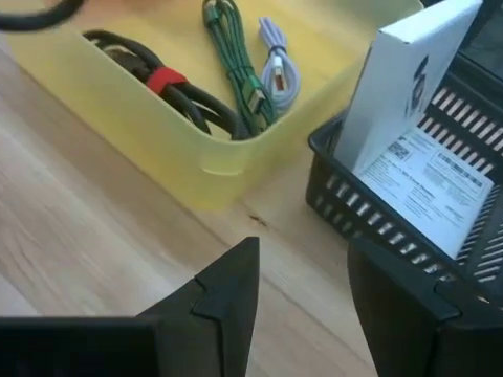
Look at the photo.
Question: Suppose a robot must pull the black basket seen at x=475, y=127, not push it, so it lines up with the image centre. Which side of the black basket seen at x=475, y=127 should the gripper hold, left or right?
Answer: left

Question: Suppose a camera move to centre the white box seen at x=416, y=43 is too small. Which side of centre will the white box seen at x=416, y=43 still be on, left or right?
Answer: right

Question: If one sentence says the white box seen at x=416, y=43 is not left of centre and another says the white box seen at x=416, y=43 is not right of centre, which sentence is wrong, the first or the second?
Answer: the second

